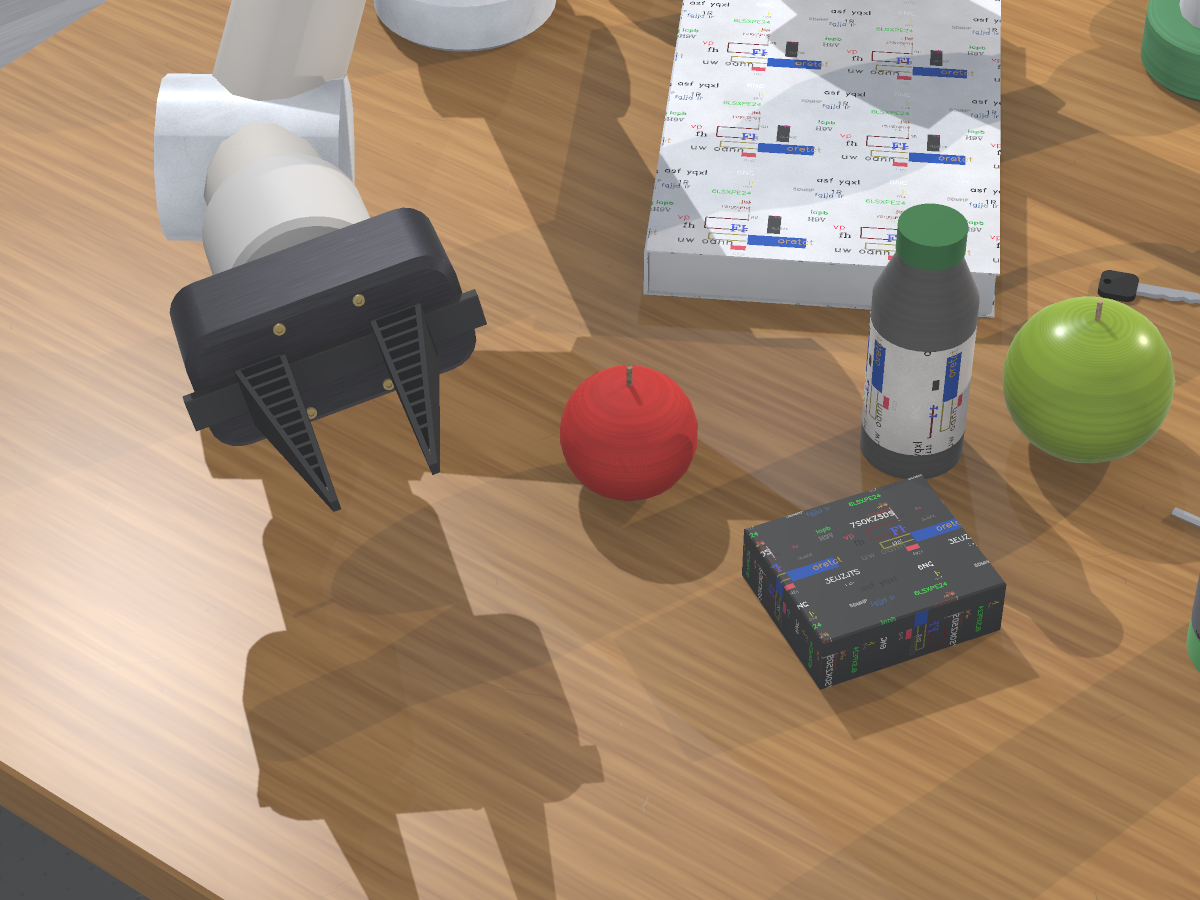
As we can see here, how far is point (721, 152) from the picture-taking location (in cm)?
141.1

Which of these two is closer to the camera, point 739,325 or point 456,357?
point 456,357

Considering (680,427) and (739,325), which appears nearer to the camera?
(680,427)

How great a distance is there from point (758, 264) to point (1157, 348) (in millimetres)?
205

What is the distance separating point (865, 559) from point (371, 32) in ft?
1.639

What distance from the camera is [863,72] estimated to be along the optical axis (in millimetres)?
1462

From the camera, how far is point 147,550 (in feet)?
4.064

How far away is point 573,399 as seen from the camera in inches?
48.93

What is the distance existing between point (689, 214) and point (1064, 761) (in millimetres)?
360

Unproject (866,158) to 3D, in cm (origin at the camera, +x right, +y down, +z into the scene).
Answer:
(13.3, -14.5, 140.7)

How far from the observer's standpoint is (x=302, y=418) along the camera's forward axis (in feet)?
3.620

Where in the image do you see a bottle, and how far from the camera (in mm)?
(920,348), 1221 mm

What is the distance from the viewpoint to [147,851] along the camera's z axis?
111.3cm

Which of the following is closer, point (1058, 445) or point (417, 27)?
point (1058, 445)

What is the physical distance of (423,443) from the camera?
1.078m

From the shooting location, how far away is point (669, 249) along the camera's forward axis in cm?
135.3

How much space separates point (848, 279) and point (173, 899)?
453mm

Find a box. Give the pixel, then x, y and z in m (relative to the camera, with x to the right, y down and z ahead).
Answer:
(872, 580), at (0.114, 0.055, 1.184)

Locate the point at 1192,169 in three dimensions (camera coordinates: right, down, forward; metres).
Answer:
(0.303, -0.143, 1.445)
